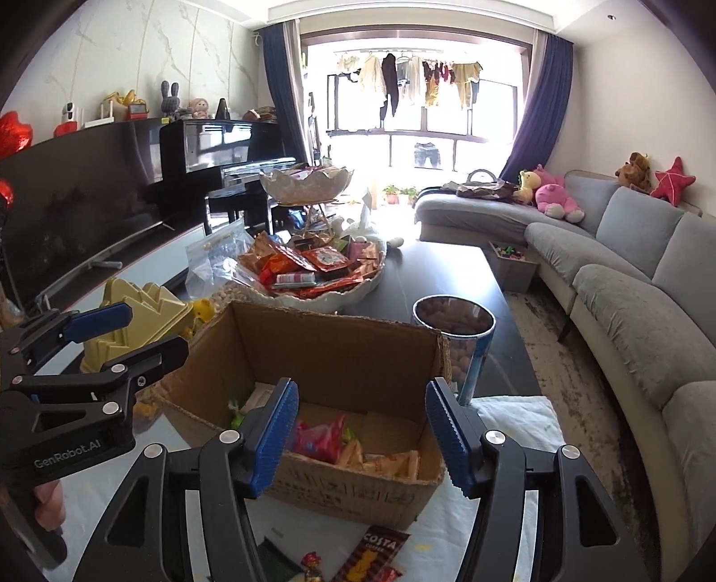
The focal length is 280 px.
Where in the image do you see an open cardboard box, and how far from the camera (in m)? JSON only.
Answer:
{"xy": [331, 358], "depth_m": 0.285}

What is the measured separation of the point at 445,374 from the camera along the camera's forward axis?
0.653 ft

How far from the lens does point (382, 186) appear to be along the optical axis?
381.0 cm

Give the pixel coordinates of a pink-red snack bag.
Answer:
[320, 437]

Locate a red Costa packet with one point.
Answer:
(371,556)

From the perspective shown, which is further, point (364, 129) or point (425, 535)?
point (364, 129)

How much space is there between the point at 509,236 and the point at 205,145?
209.6 cm

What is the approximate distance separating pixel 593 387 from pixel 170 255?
2106mm

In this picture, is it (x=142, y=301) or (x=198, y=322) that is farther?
(x=198, y=322)

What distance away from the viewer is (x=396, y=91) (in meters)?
2.44

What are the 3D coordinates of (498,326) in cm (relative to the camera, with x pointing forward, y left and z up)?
(50.3, -28.4, -6.8)

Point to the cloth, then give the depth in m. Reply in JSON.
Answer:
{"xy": [515, 417], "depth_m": 0.293}

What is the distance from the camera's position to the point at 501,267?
1.40 m

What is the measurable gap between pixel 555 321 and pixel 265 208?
1.98 metres

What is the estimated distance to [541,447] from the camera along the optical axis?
0.25 meters

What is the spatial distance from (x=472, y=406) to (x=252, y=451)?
0.34 m

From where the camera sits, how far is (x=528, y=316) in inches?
48.36

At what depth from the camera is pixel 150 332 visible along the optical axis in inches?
11.88

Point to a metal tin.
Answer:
(454, 340)

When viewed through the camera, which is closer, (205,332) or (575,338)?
(205,332)

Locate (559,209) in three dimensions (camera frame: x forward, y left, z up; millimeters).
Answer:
(1552, -1455, 622)

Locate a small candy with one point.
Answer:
(313, 562)

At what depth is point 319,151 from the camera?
3579mm
